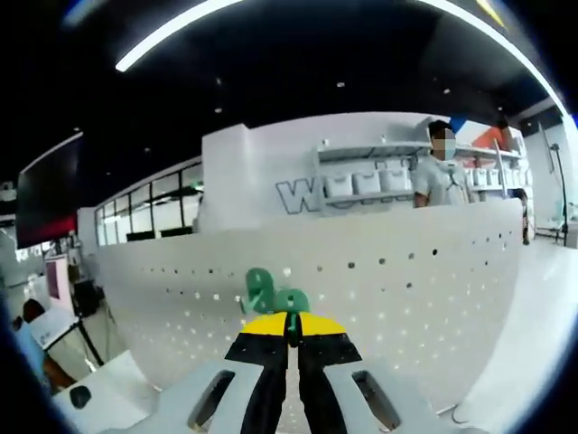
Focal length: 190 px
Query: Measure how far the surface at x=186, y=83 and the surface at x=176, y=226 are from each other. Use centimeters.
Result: Around 297.8cm.
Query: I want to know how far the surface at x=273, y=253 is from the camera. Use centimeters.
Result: Its depth is about 15.7cm.
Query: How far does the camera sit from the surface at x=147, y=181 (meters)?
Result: 3.638m from the camera.
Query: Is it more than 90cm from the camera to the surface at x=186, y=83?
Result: yes
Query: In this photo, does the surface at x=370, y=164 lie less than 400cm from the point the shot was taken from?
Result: yes
